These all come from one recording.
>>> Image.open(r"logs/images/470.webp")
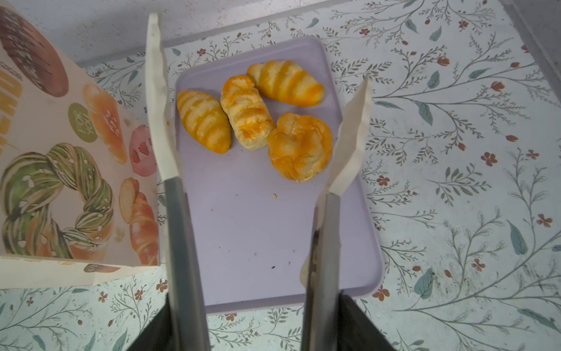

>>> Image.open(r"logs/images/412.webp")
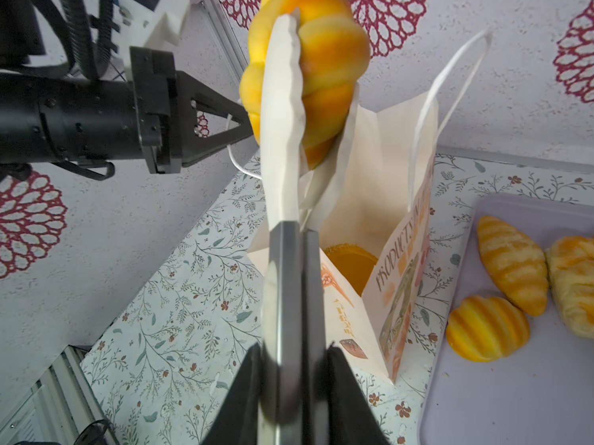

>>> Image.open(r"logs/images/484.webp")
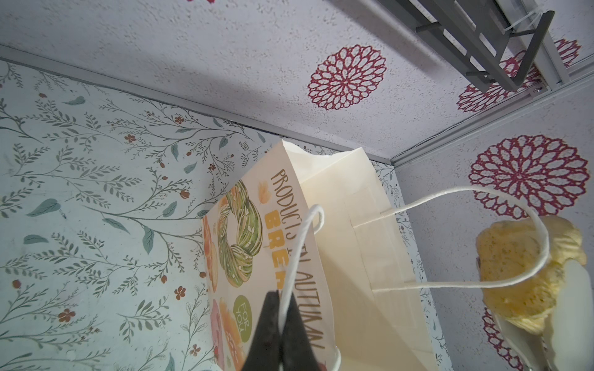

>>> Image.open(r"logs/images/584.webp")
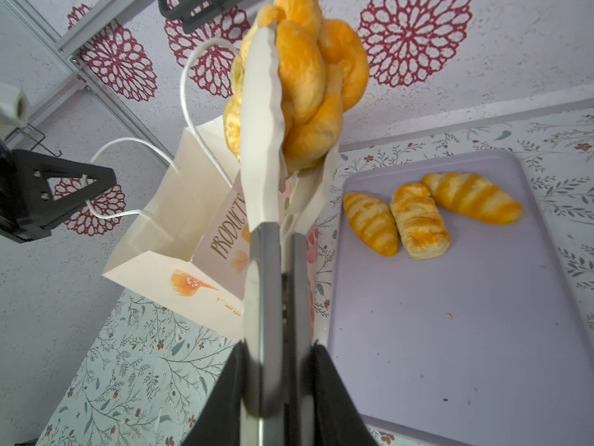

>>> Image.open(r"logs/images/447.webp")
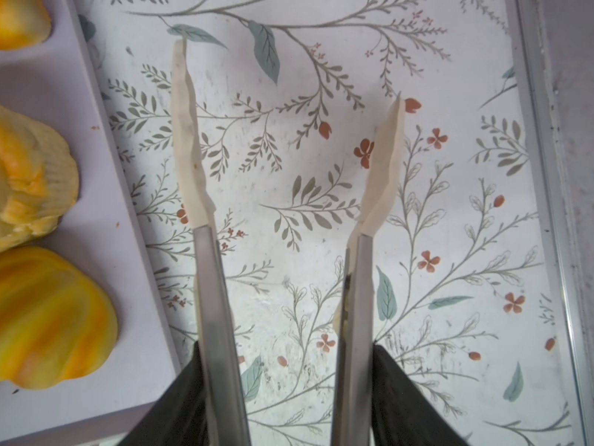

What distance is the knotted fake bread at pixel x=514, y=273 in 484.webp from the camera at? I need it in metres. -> About 0.176 metres
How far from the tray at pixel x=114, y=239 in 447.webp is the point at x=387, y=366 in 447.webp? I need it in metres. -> About 0.184 metres
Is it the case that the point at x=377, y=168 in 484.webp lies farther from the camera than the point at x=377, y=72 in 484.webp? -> Yep
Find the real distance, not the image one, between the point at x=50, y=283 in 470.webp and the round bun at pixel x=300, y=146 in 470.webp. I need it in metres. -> About 0.344 metres
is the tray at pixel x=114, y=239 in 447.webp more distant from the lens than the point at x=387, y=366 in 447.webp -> Yep
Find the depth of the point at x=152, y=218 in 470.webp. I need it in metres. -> About 0.340 metres
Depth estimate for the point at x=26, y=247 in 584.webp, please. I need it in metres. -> About 0.519 metres
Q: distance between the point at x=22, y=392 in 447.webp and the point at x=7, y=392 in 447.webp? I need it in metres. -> About 0.012 metres
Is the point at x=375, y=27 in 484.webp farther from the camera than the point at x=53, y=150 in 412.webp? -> Yep
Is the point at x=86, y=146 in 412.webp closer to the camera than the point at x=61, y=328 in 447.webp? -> Nope
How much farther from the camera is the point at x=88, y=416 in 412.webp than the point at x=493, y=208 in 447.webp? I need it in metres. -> 0.324 metres
